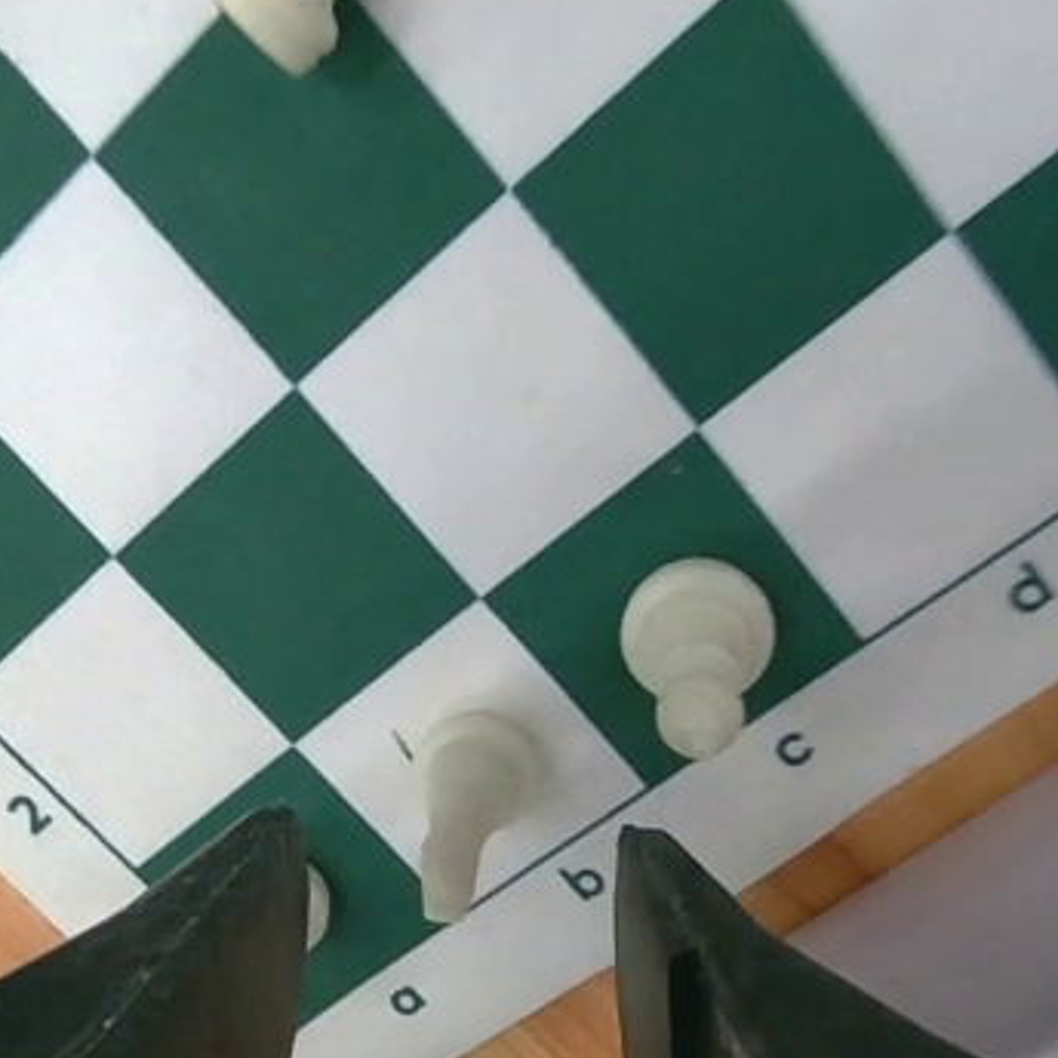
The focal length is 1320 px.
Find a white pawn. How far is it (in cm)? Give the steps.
Pixel: (696, 625)
Edges: (667, 566), (741, 728)
Size in pixels = sqrt((741 - 667)^2 + (728 - 566)^2) = 178 px
Actual size: about 2.3 cm
Depth = focal length * actual size / size in pixels = 1320 * 2.3 / 178 = 17.1 cm
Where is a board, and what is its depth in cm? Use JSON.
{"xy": [170, 389], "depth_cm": 17.4}
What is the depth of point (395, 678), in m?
0.188
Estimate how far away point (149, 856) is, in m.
0.206
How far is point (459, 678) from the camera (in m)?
0.187
